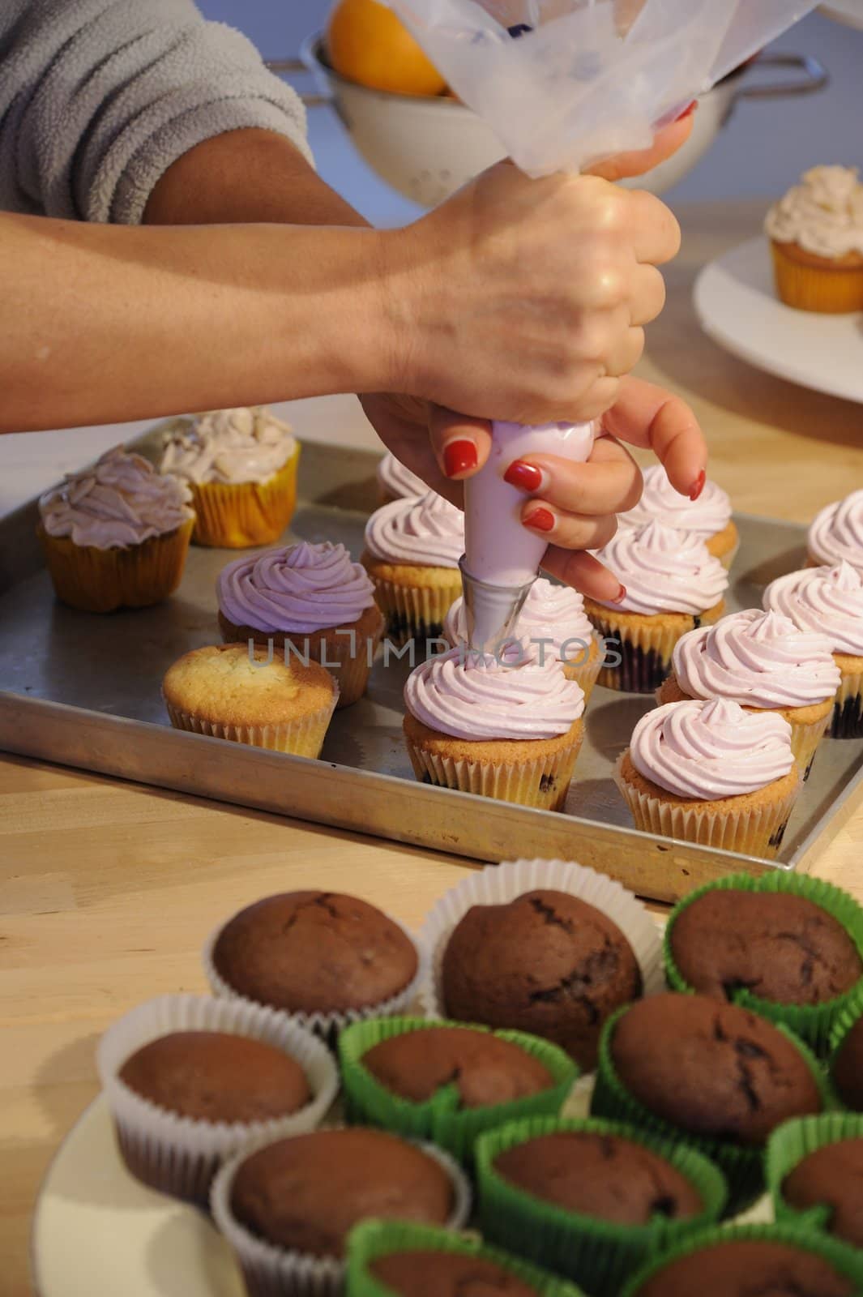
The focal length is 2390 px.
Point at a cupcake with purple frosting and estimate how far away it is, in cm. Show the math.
Position in the image: (305, 609)
Edge pixels: (226, 567), (376, 646)
Size in the image = sqrt((376 - 226)^2 + (646 - 567)^2) = 170 px
True size: about 7.8 cm
Depth = focal length * true size / size in the image = 2390 * 7.8 / 170 = 109.7 cm
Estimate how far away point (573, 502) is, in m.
0.86
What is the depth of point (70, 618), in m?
1.16
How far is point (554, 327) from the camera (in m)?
0.83
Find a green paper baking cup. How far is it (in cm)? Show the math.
Position in the image: (713, 1149)
Edge pixels: (596, 1085), (762, 1149)
Size in the image = sqrt((762 - 596)^2 + (1149 - 1085)^2) = 178 px
True size: about 5.1 cm
Depth = focal length * true size / size in the image = 2390 * 5.1 / 178 = 68.5 cm
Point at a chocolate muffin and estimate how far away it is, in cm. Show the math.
Position in the image: (337, 1187)
Edge pixels: (231, 1197), (449, 1177)
Size in the image = sqrt((449 - 231)^2 + (1197 - 1177)^2) = 219 px
True size: about 6.0 cm
Depth = focal length * true size / size in the image = 2390 * 6.0 / 219 = 65.5 cm
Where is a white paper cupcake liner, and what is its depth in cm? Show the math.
Position in the image: (531, 881)
Edge pixels: (425, 920), (648, 912)
Size in the image = sqrt((648 - 425)^2 + (920 - 912)^2) = 223 px
True size: about 7.3 cm
Depth = focal length * true size / size in the image = 2390 * 7.3 / 223 = 78.2 cm
